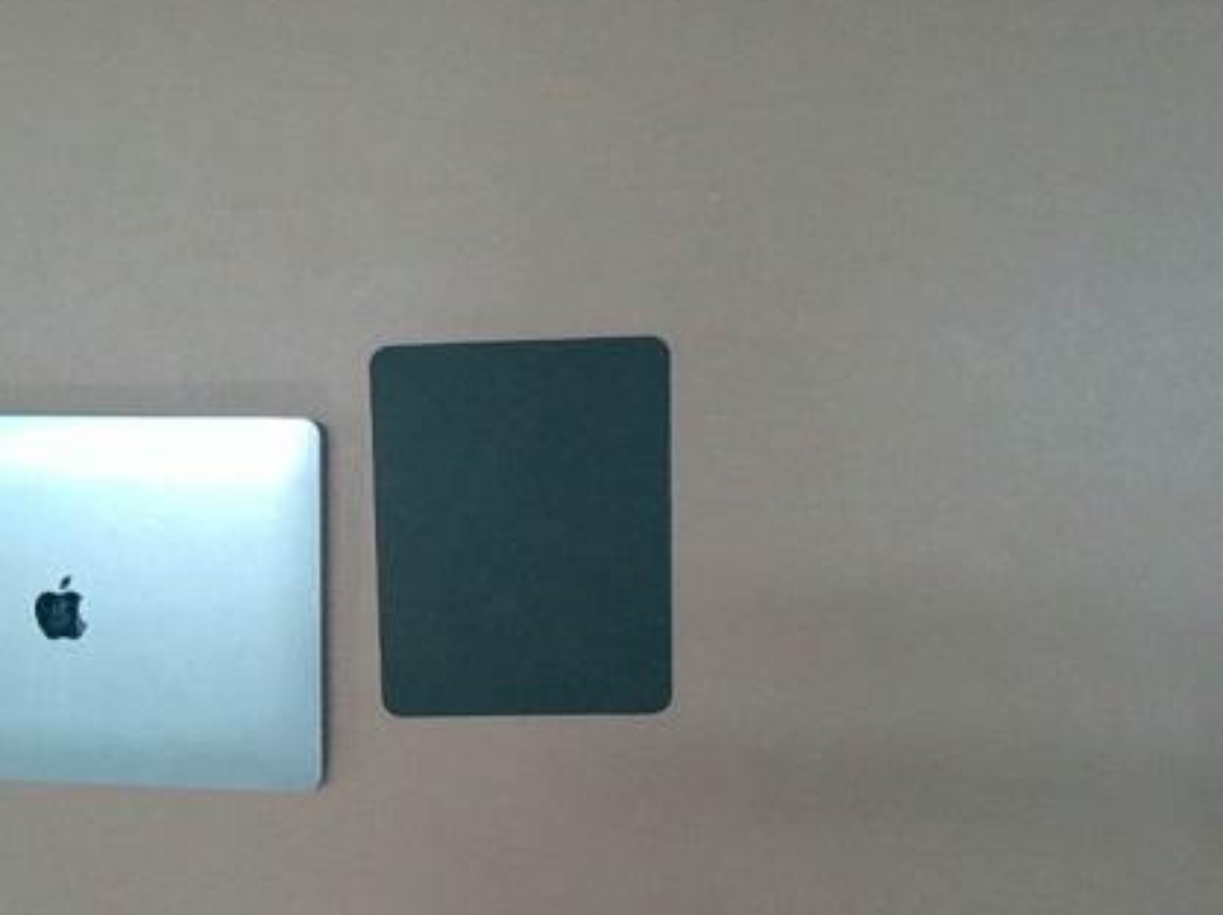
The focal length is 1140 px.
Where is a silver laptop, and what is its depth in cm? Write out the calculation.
Location: (51, 596)
Edges: (60, 417), (60, 778)
Span in pixels = 778 - 417 = 361 px
Actual span ≈ 21.0 cm
Depth = focal length * actual span / span in pixels = 1140 * 21.0 / 361 = 66.3 cm
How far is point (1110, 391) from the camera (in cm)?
60.6
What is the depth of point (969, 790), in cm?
63.9
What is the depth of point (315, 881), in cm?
67.1
